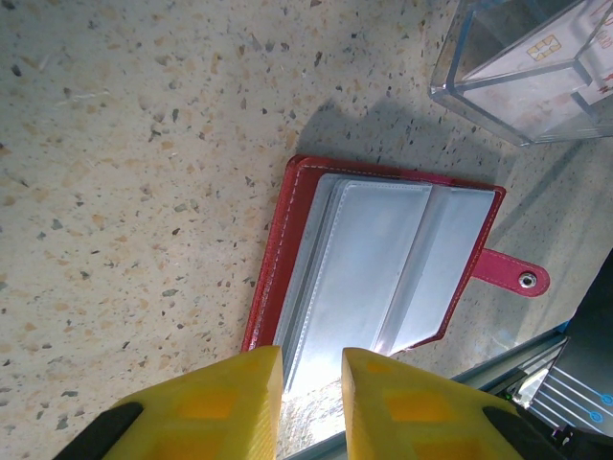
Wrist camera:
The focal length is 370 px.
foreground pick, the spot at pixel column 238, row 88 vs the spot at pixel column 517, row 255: the spot at pixel column 238, row 88
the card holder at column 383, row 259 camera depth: 15.7 cm
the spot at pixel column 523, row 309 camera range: 37.7 cm
